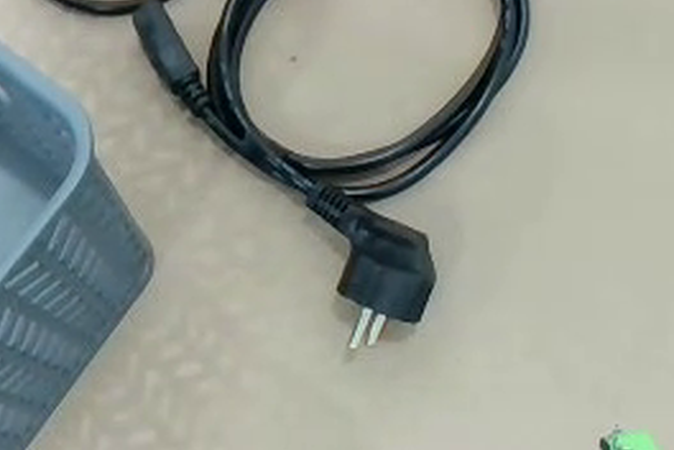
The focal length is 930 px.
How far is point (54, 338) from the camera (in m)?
0.334
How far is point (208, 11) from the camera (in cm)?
44.1
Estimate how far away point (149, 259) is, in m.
0.391
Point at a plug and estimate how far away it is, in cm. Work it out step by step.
Pixel: (389, 274)
Endpoints: (340, 277), (435, 277)
Size in the image = 435 − 340 = 95 px
Real size ≈ 3.7 cm
Distance = focal length × real size ÷ size in the image = 930 × 3.7 ÷ 95 = 36.2 cm
